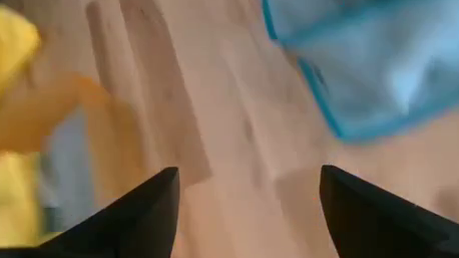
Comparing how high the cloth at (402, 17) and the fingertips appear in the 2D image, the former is higher.
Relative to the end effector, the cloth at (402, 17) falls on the right.
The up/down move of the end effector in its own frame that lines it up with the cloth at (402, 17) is 4.7 cm up.
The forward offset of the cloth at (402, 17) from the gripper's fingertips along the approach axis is 14.3 cm.
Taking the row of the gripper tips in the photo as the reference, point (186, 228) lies below it.
